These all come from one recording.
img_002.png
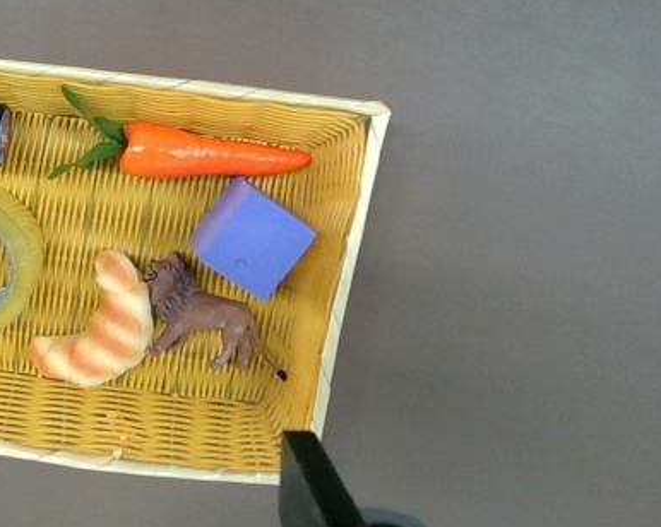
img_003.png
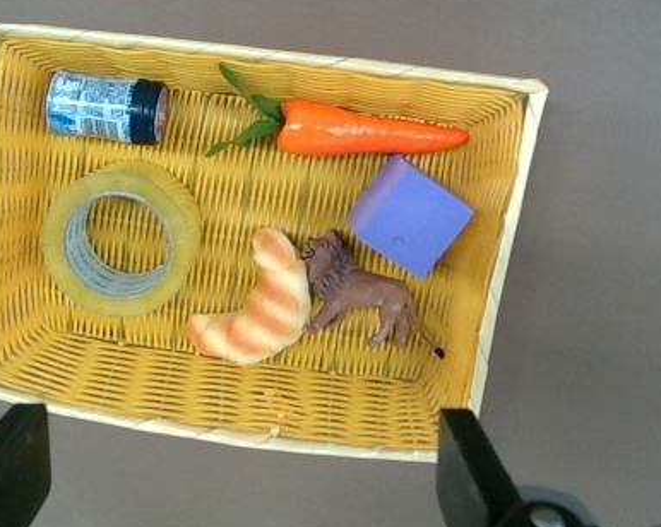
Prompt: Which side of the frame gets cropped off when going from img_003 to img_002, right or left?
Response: left

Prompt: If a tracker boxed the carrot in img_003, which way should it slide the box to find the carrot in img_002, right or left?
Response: left

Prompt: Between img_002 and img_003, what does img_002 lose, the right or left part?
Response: left

